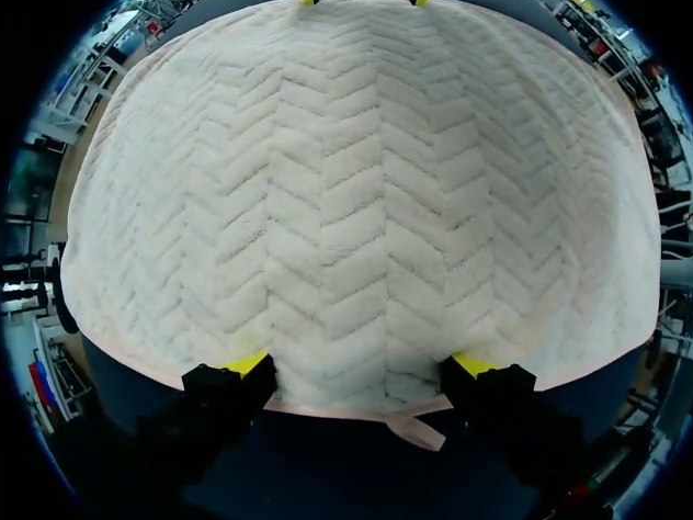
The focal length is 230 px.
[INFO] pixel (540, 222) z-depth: 9.1cm.
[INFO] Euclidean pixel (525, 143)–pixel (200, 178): 17.9cm.
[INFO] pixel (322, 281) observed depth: 9.5cm.
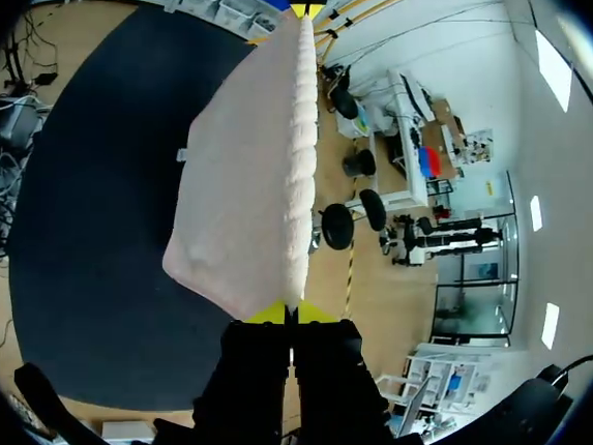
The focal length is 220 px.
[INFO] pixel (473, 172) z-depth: 303.2cm.
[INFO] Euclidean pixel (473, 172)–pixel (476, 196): 45.2cm.
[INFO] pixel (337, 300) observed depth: 175.9cm.
